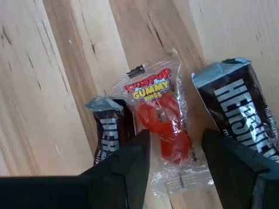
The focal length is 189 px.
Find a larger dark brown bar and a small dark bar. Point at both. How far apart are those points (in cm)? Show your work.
Larger dark brown bar: pixel (246, 110), depth ~ 8.2 cm
Small dark bar: pixel (111, 130), depth ~ 9.9 cm
Difference across the image ~ 6.4 cm
Depth difference = 9.9 - 8.2 = 1.7 cm
Total distance = sqrt(difference across the image**2 + depth difference**2) = sqrt(6.4**2 + 1.7**2) = 6.6 cm
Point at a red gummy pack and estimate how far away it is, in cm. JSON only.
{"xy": [162, 125], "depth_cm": 9.8}
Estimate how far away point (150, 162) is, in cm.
10.9
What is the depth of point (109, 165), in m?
0.064
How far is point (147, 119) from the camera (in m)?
0.100
